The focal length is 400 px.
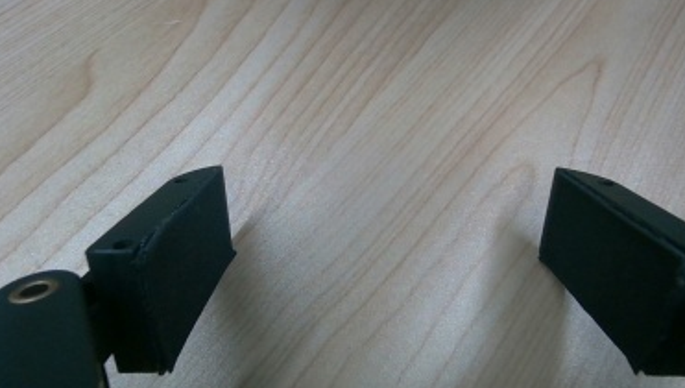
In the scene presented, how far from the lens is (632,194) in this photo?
0.245 feet

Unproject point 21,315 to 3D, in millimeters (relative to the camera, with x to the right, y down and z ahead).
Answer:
(-43, 16, 55)

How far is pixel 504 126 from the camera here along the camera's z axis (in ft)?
0.382

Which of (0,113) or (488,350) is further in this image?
(0,113)

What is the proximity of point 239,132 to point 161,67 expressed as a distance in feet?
0.122

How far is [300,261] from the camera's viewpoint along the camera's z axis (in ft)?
0.332

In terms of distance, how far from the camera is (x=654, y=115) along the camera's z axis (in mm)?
117

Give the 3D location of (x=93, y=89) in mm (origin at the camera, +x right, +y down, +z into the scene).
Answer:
(-77, -32, 125)

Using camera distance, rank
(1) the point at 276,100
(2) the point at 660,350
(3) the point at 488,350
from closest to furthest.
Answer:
1. (2) the point at 660,350
2. (3) the point at 488,350
3. (1) the point at 276,100

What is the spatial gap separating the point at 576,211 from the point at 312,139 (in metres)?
0.069

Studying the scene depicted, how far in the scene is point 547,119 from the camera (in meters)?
0.117

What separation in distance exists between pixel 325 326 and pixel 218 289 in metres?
0.028

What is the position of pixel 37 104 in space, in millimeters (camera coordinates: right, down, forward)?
(-93, -27, 124)

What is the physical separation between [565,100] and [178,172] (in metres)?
0.117

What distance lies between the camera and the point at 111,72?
12.8 cm

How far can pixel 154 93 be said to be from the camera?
4.90 inches

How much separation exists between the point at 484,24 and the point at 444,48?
0.019m

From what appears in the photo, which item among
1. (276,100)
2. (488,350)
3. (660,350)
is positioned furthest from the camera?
(276,100)

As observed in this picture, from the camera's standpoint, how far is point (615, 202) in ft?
0.233

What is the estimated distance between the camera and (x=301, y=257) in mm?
101

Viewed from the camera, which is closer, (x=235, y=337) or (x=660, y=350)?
(x=660, y=350)

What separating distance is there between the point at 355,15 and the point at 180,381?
12.0cm

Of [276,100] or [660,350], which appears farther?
[276,100]
